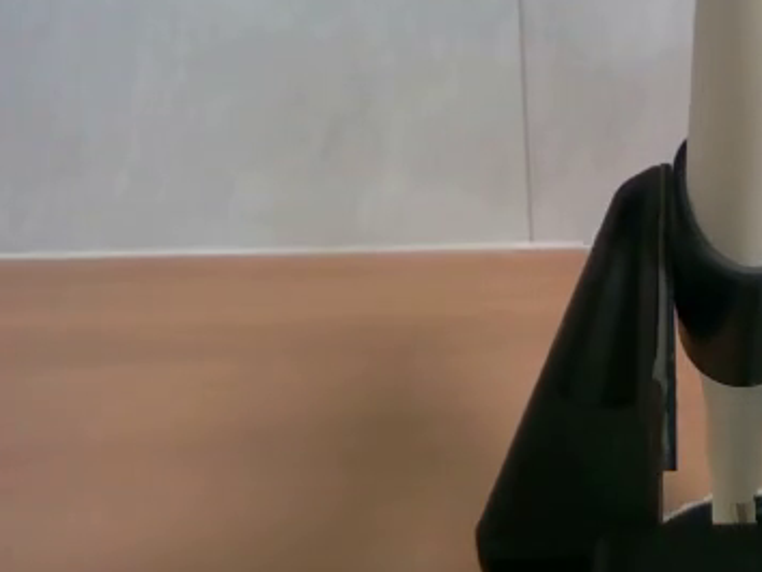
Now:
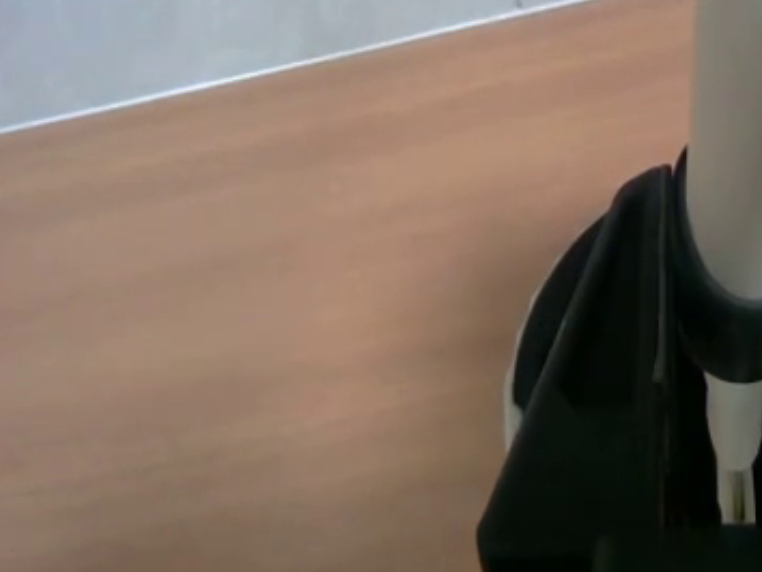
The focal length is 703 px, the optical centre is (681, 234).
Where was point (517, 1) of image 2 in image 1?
[531, 236]
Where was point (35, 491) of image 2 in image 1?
out of view
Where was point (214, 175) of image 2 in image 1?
[221, 347]
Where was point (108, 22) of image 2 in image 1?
[162, 183]
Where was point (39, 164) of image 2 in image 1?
[47, 300]
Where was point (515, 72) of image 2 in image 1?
[519, 303]
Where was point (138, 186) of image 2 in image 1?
[144, 343]
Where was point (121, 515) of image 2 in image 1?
out of view
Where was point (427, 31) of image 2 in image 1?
[443, 244]
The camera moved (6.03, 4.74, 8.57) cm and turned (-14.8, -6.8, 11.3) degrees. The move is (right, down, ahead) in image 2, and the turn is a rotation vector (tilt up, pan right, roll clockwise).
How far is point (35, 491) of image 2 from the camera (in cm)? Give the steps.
Same point in image 1: out of view, so can't triangulate
Depth ≈ 37.1 cm
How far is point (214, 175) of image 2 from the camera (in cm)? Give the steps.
Same point in image 1: (221, 347)
Lens distortion: small
With the camera's turn undone = (221, 347) rotated by (14.8, 6.8, -11.3) degrees = (351, 237)
Shift in x = 351 − 214 = 137 px
Pixels from centre = 351 − 681 = -330 px
Depth = (focal length × move right − pixels from centre × move ahead) ÷ shift = (703 × 6.03 − (-330) × 8.57) ÷ 137 = (4239.09 − (-2828.1)) ÷ 137 = 7067.19 ÷ 137 = 51.6 cm
